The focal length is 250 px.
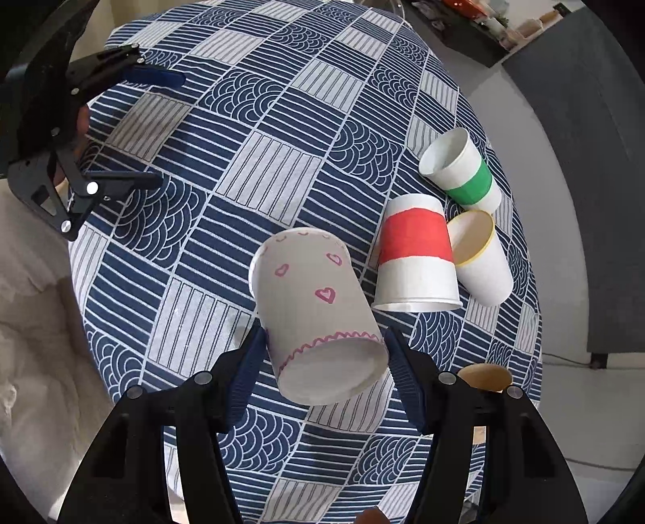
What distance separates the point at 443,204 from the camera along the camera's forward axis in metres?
0.255

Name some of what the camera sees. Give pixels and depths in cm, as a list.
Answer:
- heart-print cup [314,305]: 10.6 cm

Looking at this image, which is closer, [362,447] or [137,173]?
[137,173]

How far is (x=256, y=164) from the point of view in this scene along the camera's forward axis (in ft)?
0.651

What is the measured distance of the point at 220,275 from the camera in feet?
0.598

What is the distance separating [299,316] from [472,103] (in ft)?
3.783

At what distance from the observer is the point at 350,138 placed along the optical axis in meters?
0.229

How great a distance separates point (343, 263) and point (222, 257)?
0.102m

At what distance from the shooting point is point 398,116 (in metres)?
0.254

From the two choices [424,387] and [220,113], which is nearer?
[424,387]

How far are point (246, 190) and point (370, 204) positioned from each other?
114 mm

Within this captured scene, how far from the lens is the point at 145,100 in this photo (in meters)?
0.167

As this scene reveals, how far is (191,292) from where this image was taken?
174 mm

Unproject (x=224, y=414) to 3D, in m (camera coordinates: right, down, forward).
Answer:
(-0.031, 0.046, 0.064)

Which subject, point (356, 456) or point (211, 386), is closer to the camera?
point (211, 386)

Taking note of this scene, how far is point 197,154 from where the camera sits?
0.602ft

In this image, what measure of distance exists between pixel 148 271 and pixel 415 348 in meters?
0.252

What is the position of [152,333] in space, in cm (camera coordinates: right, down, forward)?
(-13.5, 5.3, 16.0)
